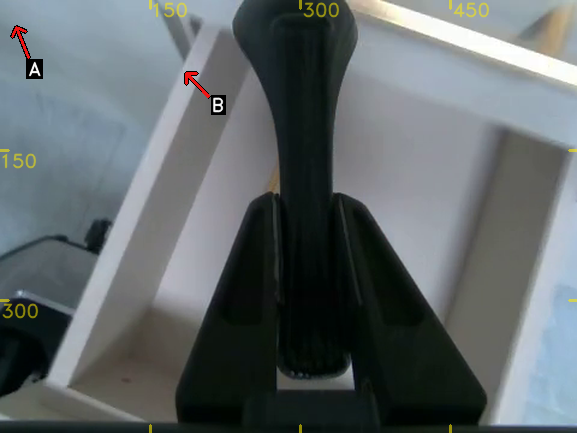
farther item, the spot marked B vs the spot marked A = spot marked A
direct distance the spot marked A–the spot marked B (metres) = 0.268
